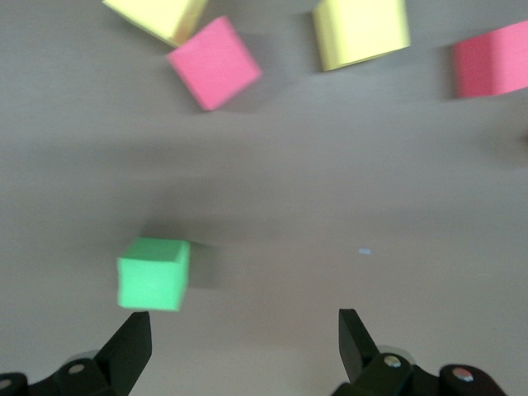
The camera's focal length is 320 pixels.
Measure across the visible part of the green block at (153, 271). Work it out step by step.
Actual size: about 8.1 cm
Edges: (152, 308), (154, 238)
Size in pixels = sqrt((154 - 152)^2 + (308 - 238)^2) = 70 px
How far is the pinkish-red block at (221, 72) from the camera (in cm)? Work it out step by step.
Actual size: about 6.1 cm
Edges: (195, 35), (236, 93)
Size in pixels = sqrt((236 - 195)^2 + (93 - 35)^2) = 71 px
Distance = focal length * actual size / size in pixels = 320 * 6.1 / 71 = 27.5 cm
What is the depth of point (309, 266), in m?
0.406
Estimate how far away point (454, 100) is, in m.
0.360
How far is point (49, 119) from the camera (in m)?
0.344
